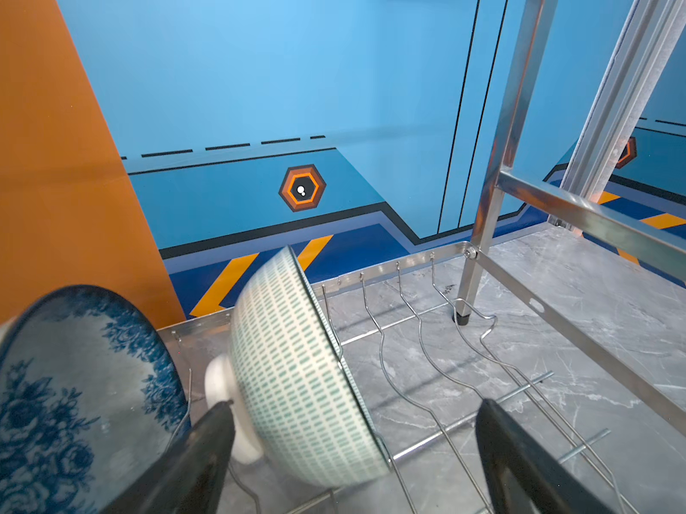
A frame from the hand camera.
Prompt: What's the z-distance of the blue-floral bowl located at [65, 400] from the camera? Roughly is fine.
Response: Roughly 15 centimetres.

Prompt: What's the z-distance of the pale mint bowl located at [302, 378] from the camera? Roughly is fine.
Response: Roughly 10 centimetres.

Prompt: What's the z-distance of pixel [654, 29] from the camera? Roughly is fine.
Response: Roughly 33 centimetres.

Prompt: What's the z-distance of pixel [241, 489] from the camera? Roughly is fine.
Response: Roughly 19 centimetres.

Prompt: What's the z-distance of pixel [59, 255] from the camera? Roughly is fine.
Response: Roughly 24 centimetres.

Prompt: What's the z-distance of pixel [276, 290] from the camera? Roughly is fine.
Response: Roughly 12 centimetres.

